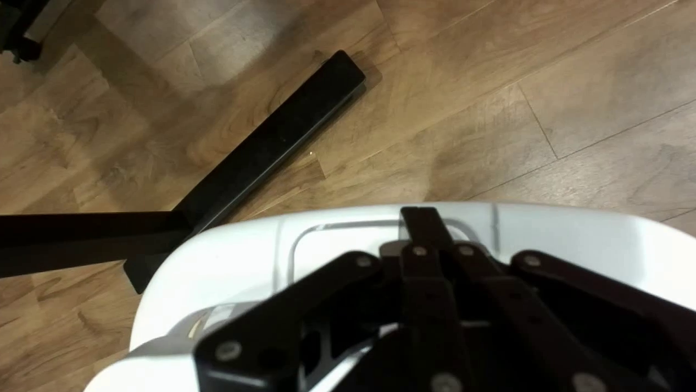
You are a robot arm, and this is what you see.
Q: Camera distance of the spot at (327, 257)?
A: About 7.6 in from the camera.
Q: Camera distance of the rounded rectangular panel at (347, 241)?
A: About 7.5 in from the camera.
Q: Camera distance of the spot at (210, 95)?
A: About 36.8 in from the camera.
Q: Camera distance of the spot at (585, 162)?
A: About 26.6 in from the camera.
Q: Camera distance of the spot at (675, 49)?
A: About 24.9 in from the camera.
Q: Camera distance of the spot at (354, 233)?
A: About 7.5 in from the camera.
